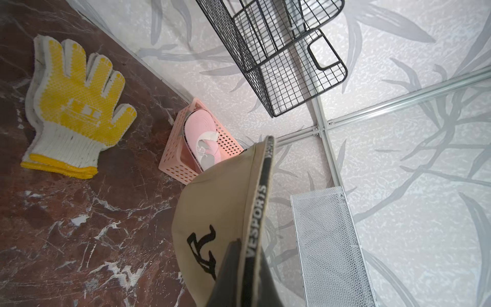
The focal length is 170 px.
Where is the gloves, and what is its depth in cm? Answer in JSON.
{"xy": [77, 98], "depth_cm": 29.8}
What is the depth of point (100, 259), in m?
0.28
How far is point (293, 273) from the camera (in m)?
0.65
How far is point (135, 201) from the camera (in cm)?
35.5
